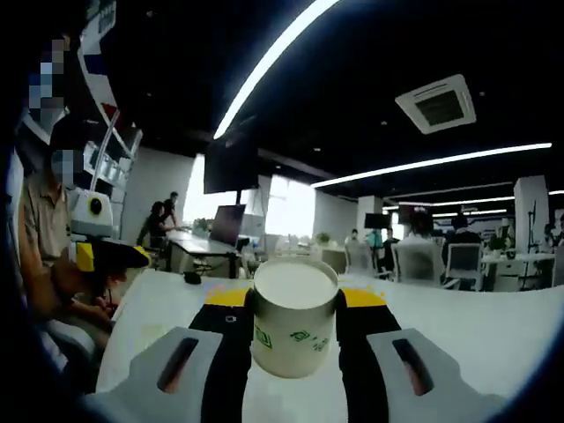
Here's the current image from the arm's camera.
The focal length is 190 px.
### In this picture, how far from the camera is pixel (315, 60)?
1.675 m from the camera.

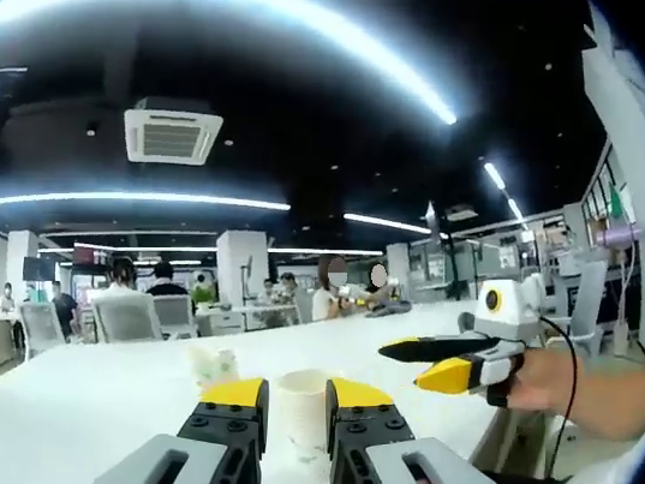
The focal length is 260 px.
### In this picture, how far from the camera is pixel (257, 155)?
2.985 m from the camera.

